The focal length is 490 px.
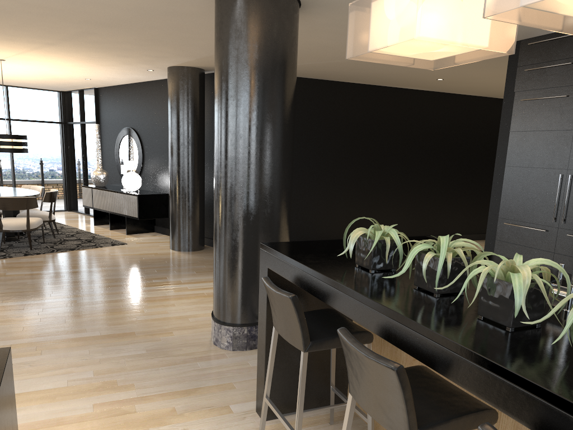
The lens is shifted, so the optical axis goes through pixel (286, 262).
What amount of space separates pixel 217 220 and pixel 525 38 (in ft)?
11.4

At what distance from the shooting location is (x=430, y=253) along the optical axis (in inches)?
74.3

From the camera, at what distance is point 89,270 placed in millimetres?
6344

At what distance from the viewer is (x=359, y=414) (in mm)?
2599

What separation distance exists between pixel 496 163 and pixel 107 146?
794 cm

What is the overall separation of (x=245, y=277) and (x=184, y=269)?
116 inches

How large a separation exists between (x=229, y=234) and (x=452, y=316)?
94.5 inches

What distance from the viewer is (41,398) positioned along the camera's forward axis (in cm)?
313

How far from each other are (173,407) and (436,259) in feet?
6.53

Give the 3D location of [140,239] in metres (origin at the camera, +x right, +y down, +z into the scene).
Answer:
(-2.54, -0.40, 8.62)

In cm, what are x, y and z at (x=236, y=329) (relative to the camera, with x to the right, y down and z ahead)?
(-40, 54, 395)

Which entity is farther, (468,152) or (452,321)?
(468,152)

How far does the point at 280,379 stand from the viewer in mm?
2947

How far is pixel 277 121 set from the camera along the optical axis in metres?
3.76

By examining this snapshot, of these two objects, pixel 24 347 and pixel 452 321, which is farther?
pixel 24 347

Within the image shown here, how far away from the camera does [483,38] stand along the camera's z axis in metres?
2.10

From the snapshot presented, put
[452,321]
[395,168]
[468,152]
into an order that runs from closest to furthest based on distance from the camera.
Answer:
[452,321]
[395,168]
[468,152]

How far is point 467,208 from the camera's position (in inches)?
380

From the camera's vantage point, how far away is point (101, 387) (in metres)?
3.31

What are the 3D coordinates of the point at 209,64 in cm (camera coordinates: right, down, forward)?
(-107, -276, 689)

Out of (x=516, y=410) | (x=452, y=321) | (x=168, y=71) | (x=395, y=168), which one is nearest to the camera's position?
(x=516, y=410)

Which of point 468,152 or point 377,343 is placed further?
point 468,152

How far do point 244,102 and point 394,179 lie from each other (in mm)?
5727
